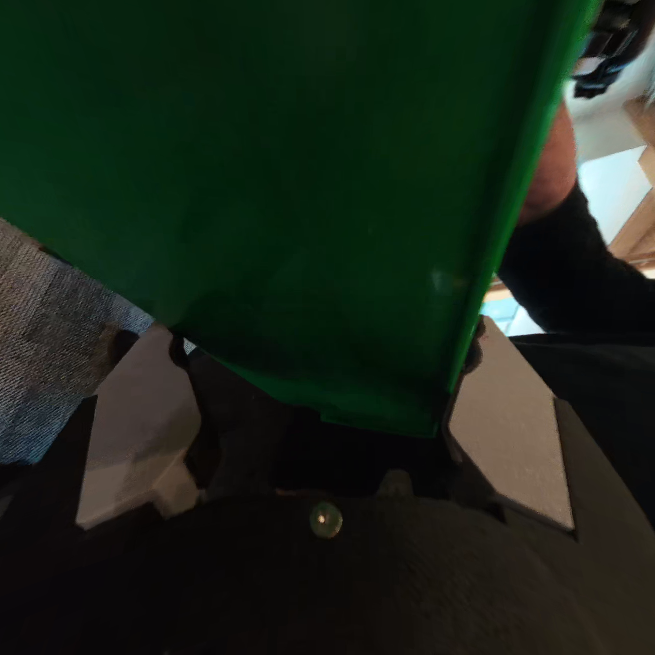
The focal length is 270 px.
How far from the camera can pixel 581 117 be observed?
2.991m

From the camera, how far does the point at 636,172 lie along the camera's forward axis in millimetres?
2873

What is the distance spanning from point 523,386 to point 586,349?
25.5cm

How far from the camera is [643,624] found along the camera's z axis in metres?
0.042

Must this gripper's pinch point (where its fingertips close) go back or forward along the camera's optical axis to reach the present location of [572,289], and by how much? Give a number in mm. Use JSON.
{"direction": "forward", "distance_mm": 133}

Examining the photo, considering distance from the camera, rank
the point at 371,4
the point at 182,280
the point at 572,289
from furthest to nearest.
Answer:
the point at 572,289 → the point at 182,280 → the point at 371,4

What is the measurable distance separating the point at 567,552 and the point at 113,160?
4.19 inches

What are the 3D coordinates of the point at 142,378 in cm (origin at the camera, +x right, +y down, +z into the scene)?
(-5.7, 1.6, 8.5)

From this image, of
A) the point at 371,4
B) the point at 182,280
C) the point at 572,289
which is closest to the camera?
the point at 371,4

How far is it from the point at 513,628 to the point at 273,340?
0.082 metres

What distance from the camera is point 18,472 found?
0.619 meters

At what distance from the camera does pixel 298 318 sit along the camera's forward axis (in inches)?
3.14

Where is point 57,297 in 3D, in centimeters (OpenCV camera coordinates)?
(-71.3, -8.0, 72.5)

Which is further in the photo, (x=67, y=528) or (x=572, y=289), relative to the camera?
(x=572, y=289)

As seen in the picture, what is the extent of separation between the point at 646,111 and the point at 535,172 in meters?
4.148

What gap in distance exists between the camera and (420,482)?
0.140m

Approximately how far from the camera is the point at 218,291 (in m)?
0.076

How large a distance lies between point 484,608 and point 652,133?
166.40 inches

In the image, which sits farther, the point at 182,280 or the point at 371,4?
the point at 182,280

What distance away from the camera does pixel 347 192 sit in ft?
0.149

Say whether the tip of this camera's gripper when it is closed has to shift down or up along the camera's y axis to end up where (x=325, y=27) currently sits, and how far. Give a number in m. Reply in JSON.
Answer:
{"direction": "up", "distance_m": 0.018}

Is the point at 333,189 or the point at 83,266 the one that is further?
the point at 83,266

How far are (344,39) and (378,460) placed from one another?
0.158m

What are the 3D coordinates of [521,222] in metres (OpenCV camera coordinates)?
(0.176, -0.096, 0.250)

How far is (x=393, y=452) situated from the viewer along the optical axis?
5.79 inches

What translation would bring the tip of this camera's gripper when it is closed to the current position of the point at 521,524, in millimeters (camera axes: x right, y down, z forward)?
(38, 53, -99)

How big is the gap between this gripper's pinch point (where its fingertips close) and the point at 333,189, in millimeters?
107
